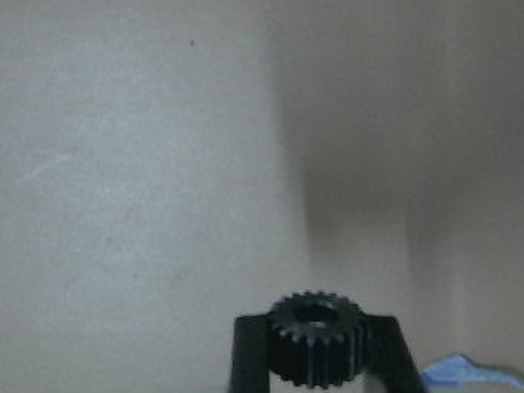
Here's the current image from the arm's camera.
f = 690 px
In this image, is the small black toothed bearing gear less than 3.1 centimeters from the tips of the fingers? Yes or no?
yes

